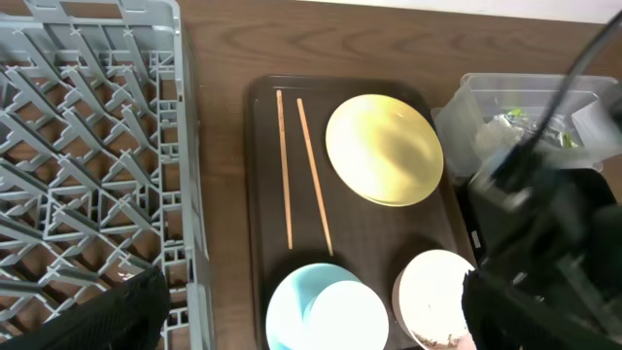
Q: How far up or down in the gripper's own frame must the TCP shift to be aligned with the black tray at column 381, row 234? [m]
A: down by 0.190 m
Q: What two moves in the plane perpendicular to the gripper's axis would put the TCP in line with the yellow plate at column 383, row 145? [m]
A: right by 0.108 m, down by 0.101 m
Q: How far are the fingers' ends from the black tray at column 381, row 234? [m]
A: 0.351 m
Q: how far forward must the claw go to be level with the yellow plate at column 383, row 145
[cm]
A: 38.7 cm
